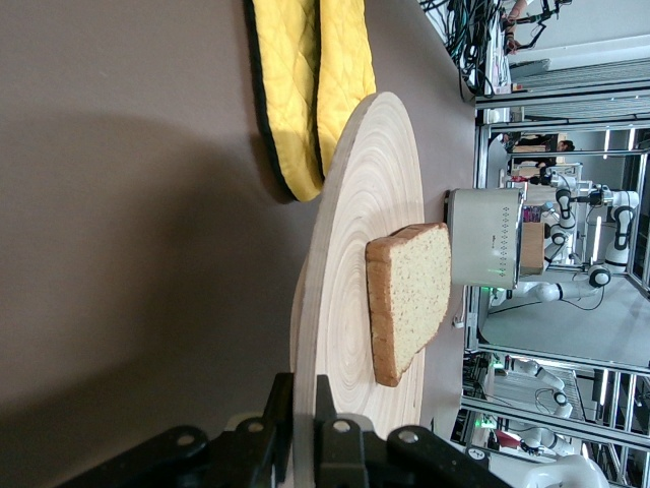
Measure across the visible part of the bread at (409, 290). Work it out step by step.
True span ≈ 9.1 cm
Edges: (406, 227), (413, 355)
Span in pixels = √((413 - 406)² + (355 - 227)²) = 128 px
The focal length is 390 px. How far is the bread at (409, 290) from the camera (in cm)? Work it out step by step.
Depth = focal length · true span / span in pixels = 390 · 9.1 / 128 = 27.7 cm
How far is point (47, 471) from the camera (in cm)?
17.3
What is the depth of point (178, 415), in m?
0.24
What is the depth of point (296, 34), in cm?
30.1
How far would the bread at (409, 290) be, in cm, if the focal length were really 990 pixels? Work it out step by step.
Depth = focal length · true span / span in pixels = 990 · 9.1 / 128 = 70.4 cm
